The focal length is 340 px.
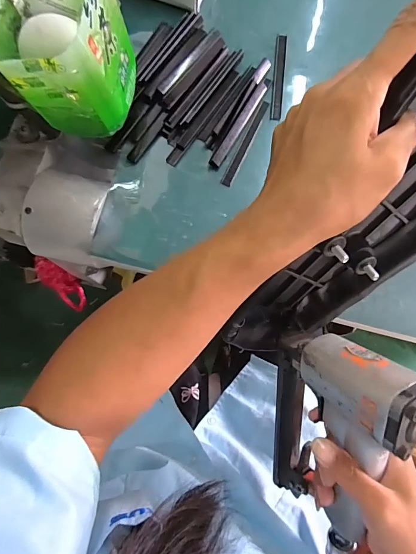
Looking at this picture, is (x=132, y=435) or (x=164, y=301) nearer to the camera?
(x=164, y=301)

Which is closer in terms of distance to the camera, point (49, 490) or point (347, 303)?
point (49, 490)

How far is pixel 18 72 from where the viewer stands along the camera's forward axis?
9.88 inches

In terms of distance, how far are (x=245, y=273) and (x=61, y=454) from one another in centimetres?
14.8

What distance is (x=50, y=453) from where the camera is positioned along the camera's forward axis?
0.19 m

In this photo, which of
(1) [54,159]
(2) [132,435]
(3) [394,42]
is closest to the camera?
(3) [394,42]

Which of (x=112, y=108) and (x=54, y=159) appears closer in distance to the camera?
(x=112, y=108)

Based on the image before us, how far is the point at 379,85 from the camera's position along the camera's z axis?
0.517 feet

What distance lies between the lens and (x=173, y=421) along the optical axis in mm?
414

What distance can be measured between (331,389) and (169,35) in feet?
1.34

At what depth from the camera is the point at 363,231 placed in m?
0.27

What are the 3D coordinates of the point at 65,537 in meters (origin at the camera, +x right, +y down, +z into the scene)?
(-0.068, 0.124, 0.163)

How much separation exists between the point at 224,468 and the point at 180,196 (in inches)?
11.62

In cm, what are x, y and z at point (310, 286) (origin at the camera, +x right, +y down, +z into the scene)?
(9.2, 0.9, 29.9)

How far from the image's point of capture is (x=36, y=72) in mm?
251

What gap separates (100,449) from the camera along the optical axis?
239 millimetres

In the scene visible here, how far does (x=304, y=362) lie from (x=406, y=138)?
16.5 cm

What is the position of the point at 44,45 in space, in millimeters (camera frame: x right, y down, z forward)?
(-123, -175, 270)

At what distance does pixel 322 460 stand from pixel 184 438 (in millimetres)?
205

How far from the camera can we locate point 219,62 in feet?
1.25

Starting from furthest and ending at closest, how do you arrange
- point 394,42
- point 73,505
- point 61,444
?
1. point 61,444
2. point 73,505
3. point 394,42

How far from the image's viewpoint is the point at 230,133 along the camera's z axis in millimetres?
368

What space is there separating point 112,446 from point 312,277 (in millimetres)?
313
